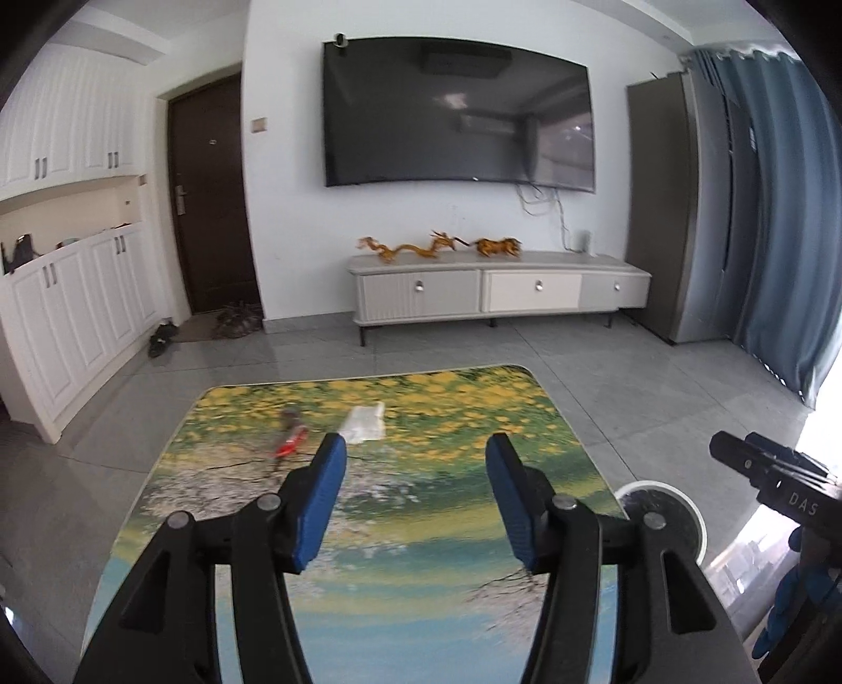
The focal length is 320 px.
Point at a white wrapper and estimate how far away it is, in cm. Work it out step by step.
Pixel: (364, 420)
Edge pixels: (339, 428), (383, 420)
Size in the image = sqrt((383 - 339)^2 + (428 - 420)^2) = 45 px
True size: about 6.1 cm
Depth = focal length * true size / size in the image = 320 * 6.1 / 45 = 43.4 cm
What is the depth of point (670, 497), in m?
0.461
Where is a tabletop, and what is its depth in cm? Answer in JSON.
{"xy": [421, 567], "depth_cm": 24.7}
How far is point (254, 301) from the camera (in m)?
2.240
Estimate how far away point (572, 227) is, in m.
1.744
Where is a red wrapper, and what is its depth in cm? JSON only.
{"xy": [289, 439], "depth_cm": 37.9}
